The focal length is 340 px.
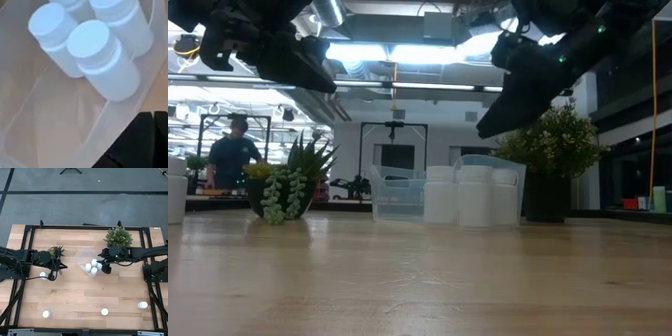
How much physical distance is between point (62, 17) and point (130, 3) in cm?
5.8

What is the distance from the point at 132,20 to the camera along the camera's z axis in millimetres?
286

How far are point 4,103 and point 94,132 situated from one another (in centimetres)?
11.8

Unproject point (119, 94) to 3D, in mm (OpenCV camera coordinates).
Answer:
(31, 9, 295)

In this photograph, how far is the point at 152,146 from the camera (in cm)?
8.0

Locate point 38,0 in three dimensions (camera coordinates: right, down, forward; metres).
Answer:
(-0.046, -0.086, 0.351)

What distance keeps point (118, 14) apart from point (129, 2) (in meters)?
0.01

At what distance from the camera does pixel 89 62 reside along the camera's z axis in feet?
0.85

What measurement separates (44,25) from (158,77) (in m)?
0.11

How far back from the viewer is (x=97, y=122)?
11.81 inches

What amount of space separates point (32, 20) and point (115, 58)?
89mm

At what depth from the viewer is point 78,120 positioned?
316 mm

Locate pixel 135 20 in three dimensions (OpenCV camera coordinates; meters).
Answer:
(0.045, -0.055, 0.289)

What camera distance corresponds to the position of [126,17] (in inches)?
11.15

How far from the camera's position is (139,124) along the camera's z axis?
9.3cm

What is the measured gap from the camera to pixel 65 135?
31.4 centimetres

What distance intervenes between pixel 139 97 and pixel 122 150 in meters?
0.23

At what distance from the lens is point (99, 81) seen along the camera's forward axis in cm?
27.8
